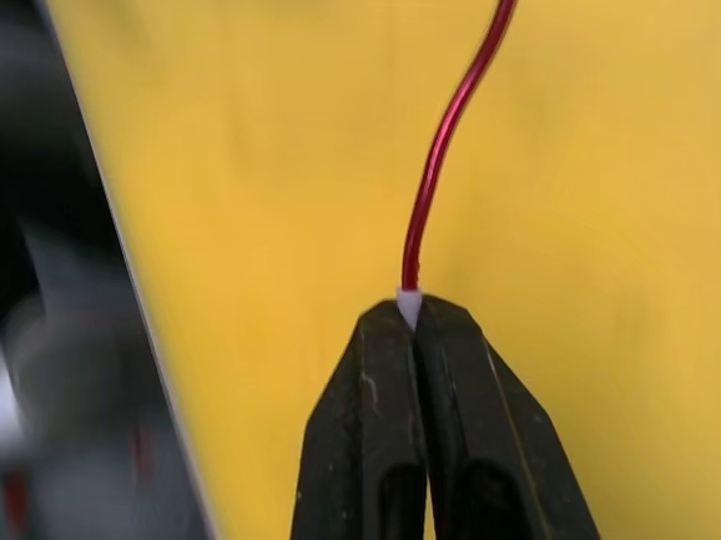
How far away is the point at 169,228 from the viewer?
0.489 ft

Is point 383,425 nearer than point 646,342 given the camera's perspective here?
Yes

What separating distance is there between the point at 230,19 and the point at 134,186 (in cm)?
6.4

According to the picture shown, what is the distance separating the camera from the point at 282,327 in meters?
0.140

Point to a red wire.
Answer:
(458,114)

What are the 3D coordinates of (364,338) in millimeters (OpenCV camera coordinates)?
(1, 11, 77)

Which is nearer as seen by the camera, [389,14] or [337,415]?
[337,415]

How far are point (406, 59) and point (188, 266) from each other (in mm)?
93

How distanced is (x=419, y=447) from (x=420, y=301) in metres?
0.032

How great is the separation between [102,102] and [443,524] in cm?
16.1

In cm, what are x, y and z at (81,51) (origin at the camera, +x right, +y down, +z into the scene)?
(-9.4, -7.4, 16.2)

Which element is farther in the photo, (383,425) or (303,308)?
(303,308)

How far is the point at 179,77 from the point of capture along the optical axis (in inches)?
6.23

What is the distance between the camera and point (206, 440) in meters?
0.136

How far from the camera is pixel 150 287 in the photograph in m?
0.147

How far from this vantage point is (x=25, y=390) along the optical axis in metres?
0.294

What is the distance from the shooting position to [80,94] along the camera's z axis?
0.161m

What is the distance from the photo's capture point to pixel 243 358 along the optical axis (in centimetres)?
13.9
